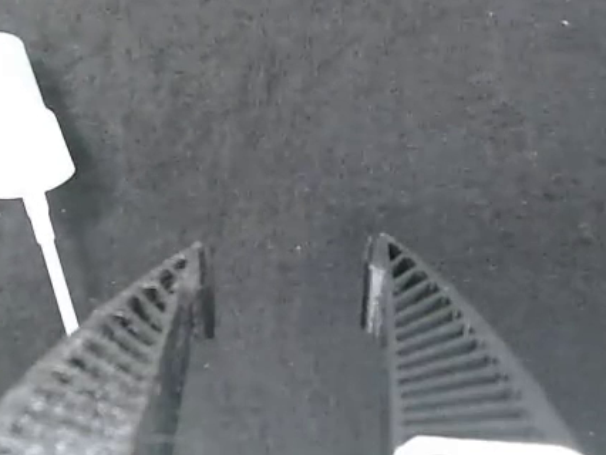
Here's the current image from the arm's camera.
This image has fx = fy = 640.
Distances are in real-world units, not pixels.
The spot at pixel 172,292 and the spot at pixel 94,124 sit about 0.08 m from each other.
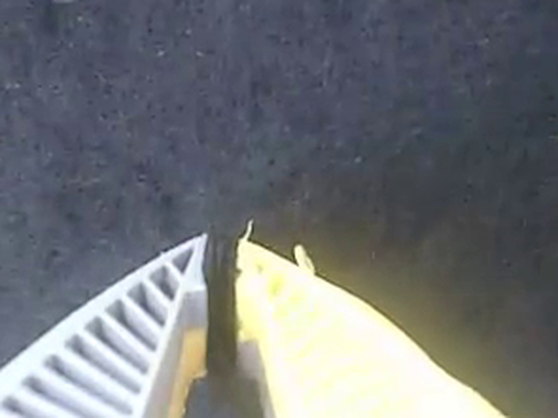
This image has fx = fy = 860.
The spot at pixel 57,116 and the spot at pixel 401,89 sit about 0.05 m from each other.
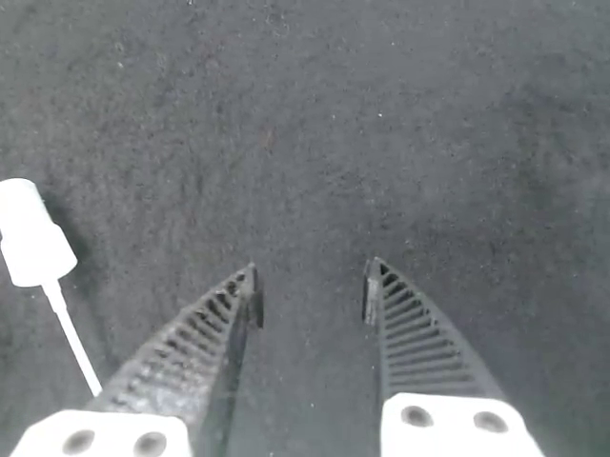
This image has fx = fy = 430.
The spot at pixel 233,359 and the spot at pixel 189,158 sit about 0.11 m from each other.
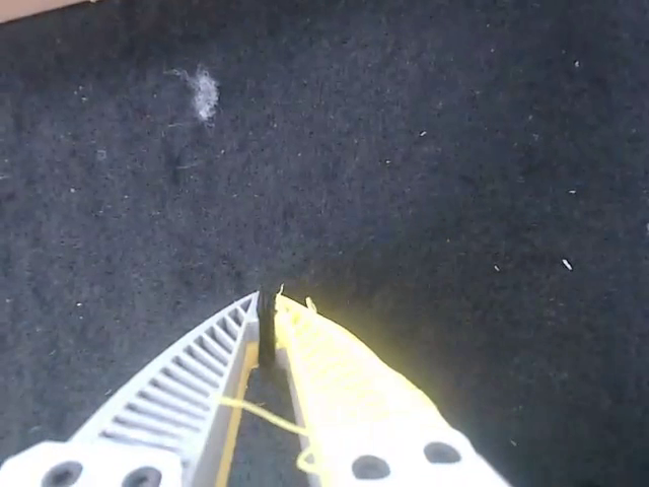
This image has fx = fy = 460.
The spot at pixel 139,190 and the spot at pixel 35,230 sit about 0.03 m from each other.
